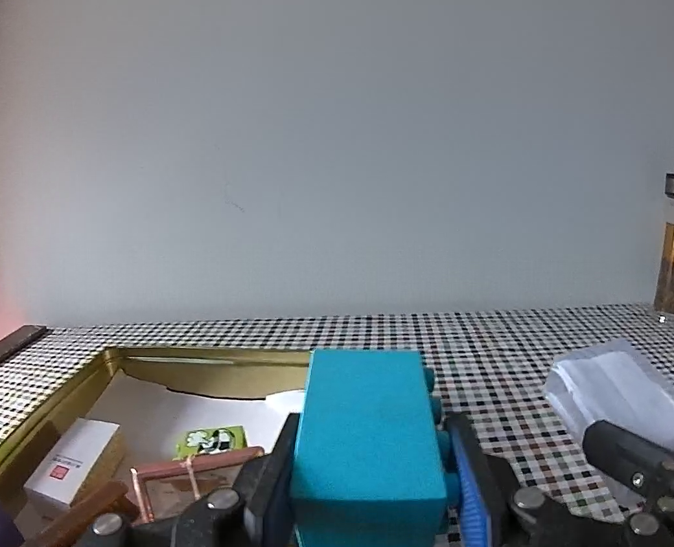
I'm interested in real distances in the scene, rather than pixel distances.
How much is the distance from the spot at (470,364) to the spot at (342,323)?
=> 0.168m
How much is the distance from the spot at (626,63) to the spot at (52,267)?
=> 0.902m
How much is the distance from the spot at (507,72) to the spot at (300,86)?
=> 0.253m
Camera distance of the spot at (52,267)?
=> 0.507m
Estimate how far from the lens the spot at (470,364) is.
=> 0.351m
